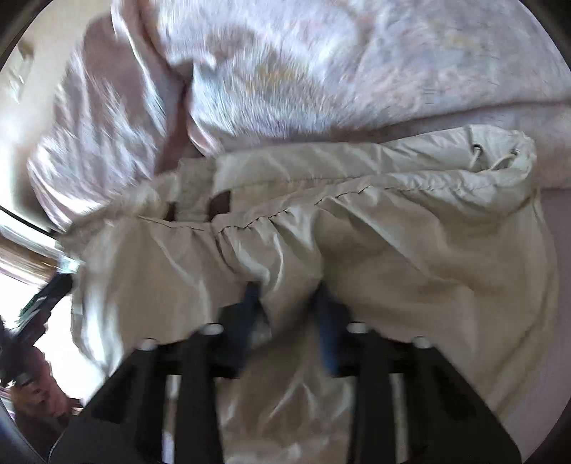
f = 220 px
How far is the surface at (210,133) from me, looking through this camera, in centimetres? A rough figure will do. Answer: Looks like 18 centimetres.
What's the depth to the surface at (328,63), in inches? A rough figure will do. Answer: The camera is 4 inches from the surface at (328,63).
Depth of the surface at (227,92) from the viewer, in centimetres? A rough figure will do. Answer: It's about 15 centimetres away.
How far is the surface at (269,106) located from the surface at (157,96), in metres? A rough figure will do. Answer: The distance is about 0.12 metres.
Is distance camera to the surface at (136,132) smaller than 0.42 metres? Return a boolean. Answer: true
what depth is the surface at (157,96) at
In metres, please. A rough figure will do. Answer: 0.15 metres or so.
